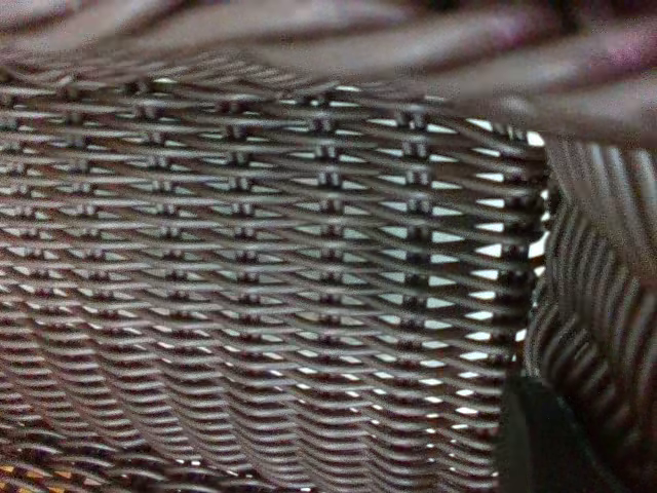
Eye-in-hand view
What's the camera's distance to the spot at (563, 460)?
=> 0.092 metres
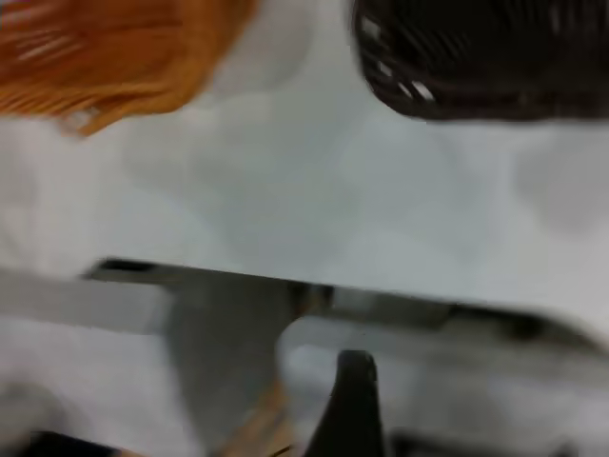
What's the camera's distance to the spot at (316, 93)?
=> 0.342 metres
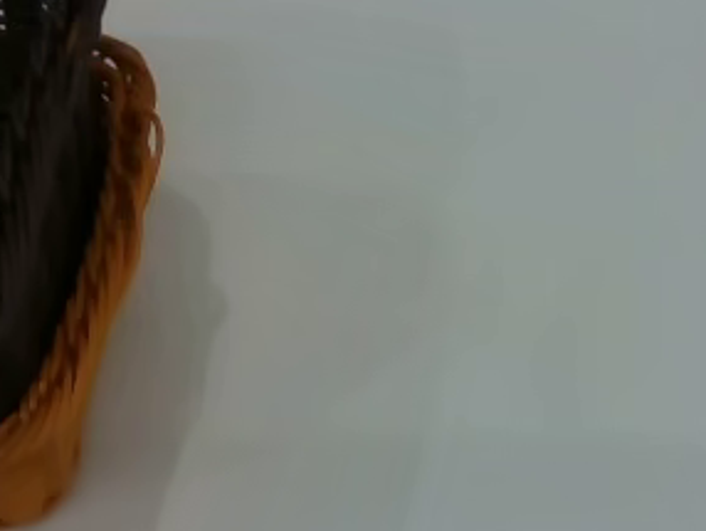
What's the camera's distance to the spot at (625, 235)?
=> 0.602 metres
